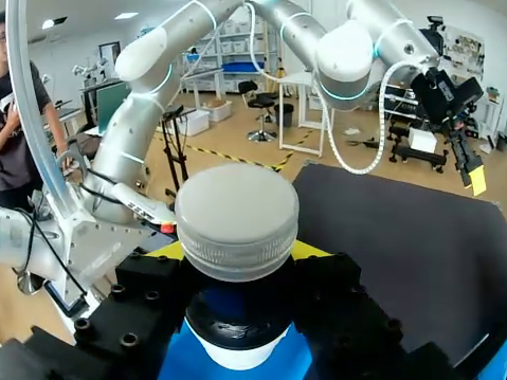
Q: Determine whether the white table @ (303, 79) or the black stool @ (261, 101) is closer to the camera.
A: The white table.
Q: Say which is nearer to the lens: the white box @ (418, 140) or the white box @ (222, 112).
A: The white box @ (418, 140).
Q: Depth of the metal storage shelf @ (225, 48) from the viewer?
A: 407.1cm.
